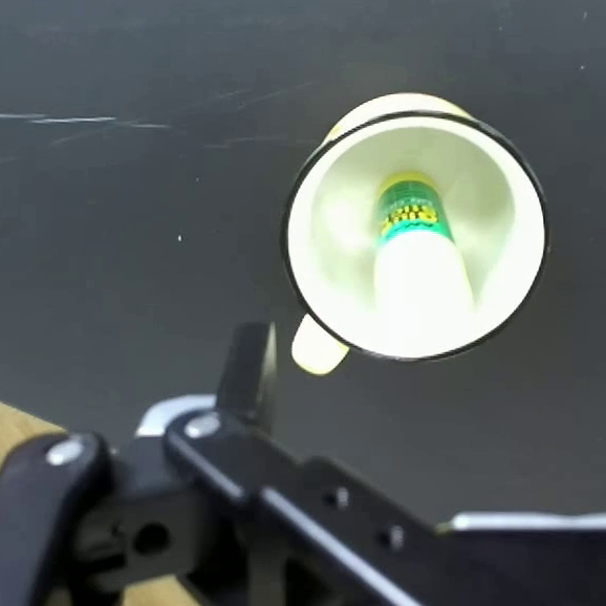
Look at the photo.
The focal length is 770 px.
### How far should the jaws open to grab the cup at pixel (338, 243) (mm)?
~94 mm

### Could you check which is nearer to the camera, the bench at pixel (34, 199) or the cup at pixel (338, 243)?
the cup

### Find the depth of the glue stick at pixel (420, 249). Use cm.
~26.3 cm

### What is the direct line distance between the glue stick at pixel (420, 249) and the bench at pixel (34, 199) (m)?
~0.204 m

